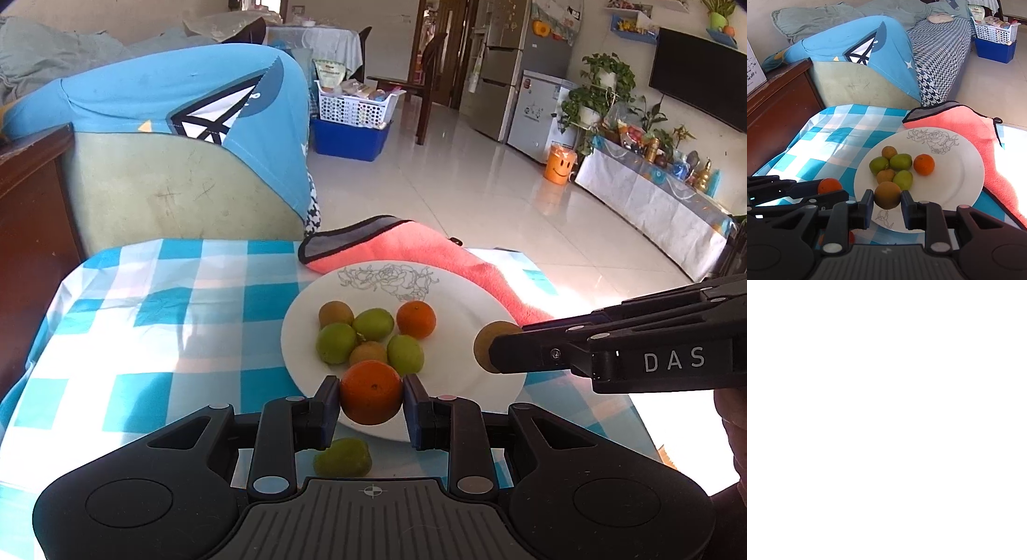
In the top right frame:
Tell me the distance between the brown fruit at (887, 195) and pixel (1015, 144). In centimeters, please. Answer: Roughly 28.2 cm.
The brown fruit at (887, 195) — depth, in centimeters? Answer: The depth is 13.5 cm.
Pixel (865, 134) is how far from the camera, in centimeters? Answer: Close to 41.7 cm.
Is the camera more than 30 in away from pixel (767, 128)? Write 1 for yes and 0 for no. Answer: 0
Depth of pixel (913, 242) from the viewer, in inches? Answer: About 8.1 in from the camera.
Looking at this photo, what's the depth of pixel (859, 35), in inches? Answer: Roughly 14.5 in.
